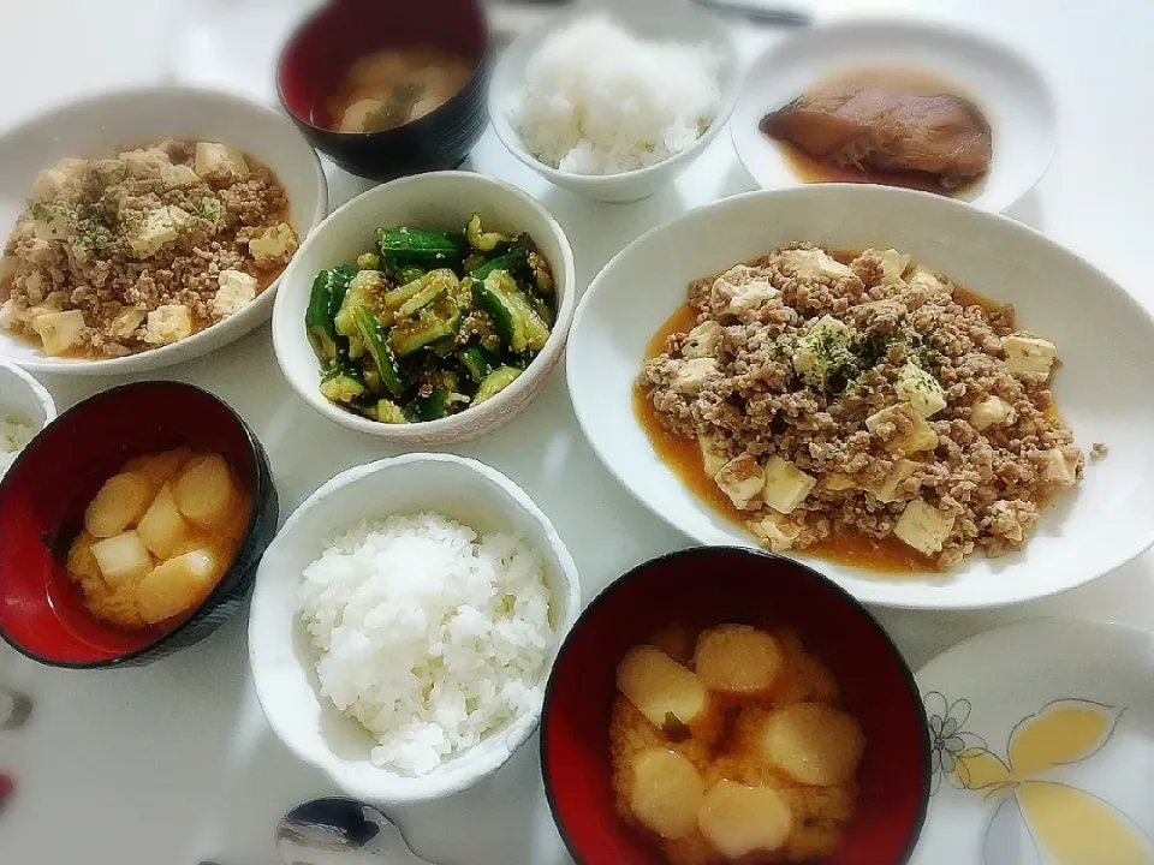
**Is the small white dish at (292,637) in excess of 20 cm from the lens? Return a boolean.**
True

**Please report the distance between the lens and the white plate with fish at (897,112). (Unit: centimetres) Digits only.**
55.4

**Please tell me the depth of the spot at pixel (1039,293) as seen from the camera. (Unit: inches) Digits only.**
19.5

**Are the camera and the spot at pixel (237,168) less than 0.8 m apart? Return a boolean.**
True

